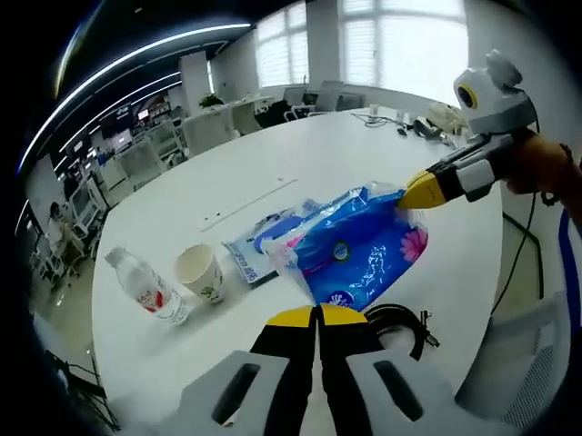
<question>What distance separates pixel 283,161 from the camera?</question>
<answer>25.0 in</answer>
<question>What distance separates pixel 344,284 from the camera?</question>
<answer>5.7 in</answer>
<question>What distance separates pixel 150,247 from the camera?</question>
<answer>14.5 in</answer>
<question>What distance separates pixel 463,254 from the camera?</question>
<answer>12.1 in</answer>
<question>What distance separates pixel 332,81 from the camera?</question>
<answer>65.9 in</answer>
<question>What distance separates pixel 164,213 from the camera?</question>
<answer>18.6 in</answer>
